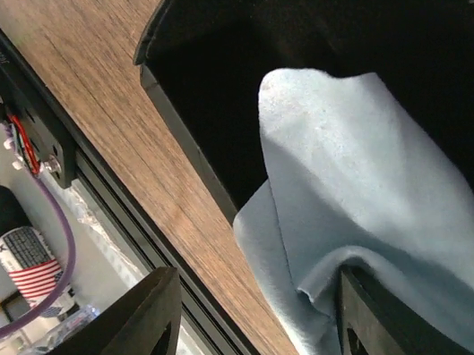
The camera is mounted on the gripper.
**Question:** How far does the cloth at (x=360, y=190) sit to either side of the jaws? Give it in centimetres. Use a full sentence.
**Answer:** With respect to the gripper tips, the lateral displacement of the cloth at (x=360, y=190) is 2.3 centimeters right.

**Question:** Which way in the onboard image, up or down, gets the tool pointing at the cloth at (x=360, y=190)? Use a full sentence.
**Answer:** In the camera picture, the vertical way to aim at the cloth at (x=360, y=190) is up.

